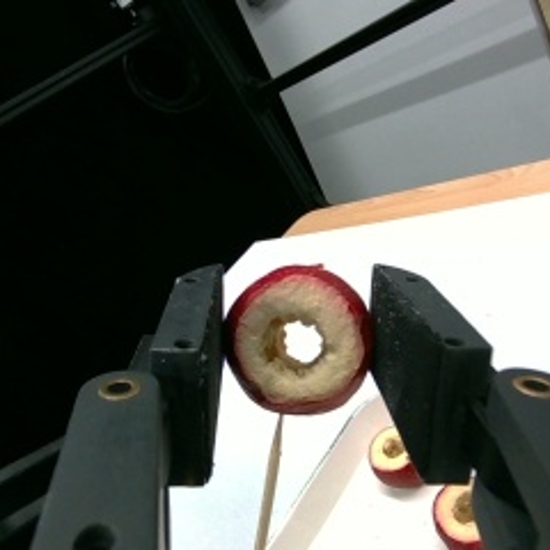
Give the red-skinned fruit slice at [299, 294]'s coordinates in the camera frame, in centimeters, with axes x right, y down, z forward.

0.7, 0.3, 8.3

